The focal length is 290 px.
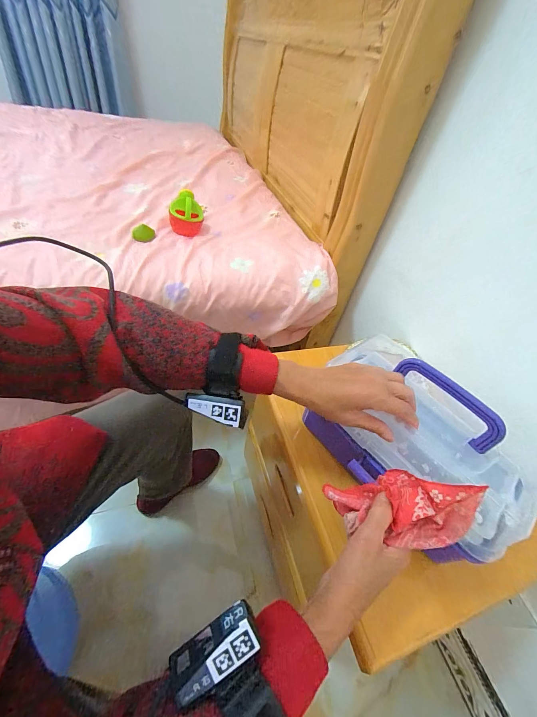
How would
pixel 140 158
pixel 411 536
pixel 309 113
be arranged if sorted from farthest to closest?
pixel 140 158, pixel 309 113, pixel 411 536

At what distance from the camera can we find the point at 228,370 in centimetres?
31.6

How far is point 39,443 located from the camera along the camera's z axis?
1.220 ft

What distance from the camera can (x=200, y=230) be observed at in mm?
730

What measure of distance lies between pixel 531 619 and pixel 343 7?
48.06 inches

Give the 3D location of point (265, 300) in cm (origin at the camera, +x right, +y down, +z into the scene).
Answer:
(-0.7, -13.1, 66.4)

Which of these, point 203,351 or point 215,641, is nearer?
point 215,641

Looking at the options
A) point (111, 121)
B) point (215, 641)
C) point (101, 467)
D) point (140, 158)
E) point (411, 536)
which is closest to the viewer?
point (215, 641)

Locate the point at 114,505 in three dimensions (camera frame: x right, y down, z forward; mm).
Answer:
(-383, 364, 725)

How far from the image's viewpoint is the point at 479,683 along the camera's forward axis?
56.1 cm

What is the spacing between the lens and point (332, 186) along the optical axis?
0.773 metres

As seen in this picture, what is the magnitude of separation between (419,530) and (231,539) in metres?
0.556

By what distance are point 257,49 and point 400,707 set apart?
1.951 metres

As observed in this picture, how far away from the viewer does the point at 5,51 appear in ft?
5.227

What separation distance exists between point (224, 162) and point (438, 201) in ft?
3.051

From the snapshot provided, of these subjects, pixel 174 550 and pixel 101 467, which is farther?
pixel 174 550

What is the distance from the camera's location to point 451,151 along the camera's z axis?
1.668 ft

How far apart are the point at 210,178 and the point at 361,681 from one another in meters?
1.413

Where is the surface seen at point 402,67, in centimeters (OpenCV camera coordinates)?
(21.6, -46.9, 47.0)

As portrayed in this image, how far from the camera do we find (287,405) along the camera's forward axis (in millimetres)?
467

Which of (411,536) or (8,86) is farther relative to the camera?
(8,86)

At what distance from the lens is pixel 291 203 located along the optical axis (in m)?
1.000

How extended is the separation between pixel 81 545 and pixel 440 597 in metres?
0.991
